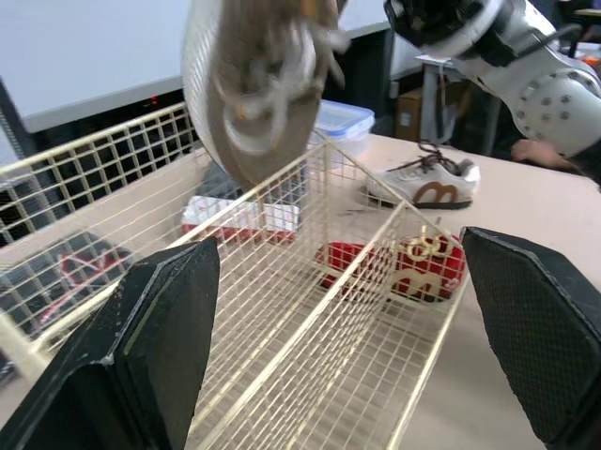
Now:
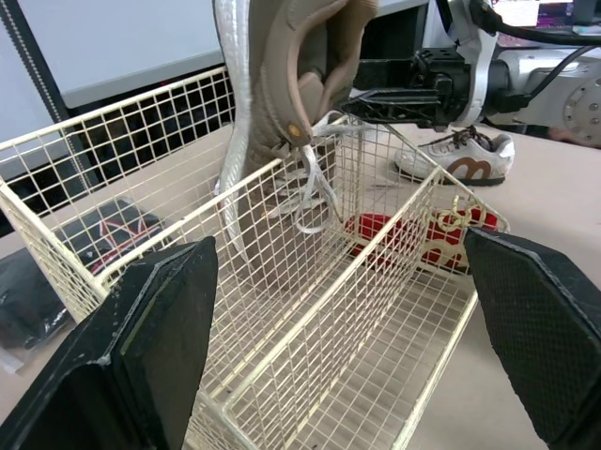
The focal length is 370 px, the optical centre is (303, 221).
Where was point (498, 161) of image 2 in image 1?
[464, 185]
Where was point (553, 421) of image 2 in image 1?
on the gripper
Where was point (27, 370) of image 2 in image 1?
out of view
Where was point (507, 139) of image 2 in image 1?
[472, 163]
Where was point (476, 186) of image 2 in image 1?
[444, 209]
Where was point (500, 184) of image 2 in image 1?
[467, 207]
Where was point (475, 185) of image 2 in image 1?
[443, 208]
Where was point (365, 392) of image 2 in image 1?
[344, 420]
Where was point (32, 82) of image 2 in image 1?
out of view
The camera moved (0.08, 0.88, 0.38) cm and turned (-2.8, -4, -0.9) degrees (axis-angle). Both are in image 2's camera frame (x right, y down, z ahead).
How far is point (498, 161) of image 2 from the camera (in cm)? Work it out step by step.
Same point in image 1: (464, 185)
Lens distortion: small
Corrected for the turn = (464, 185) rotated by (2.8, 4, 0.9) degrees = (498, 168)
Parallax in y = 168 − 161 = 7 px, too small to triangulate
Estimated depth ≈ 50.5 cm
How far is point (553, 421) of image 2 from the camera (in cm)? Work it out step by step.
Same point in image 1: it moves with the camera, so can't triangulate
Estimated depth ≈ 6.6 cm
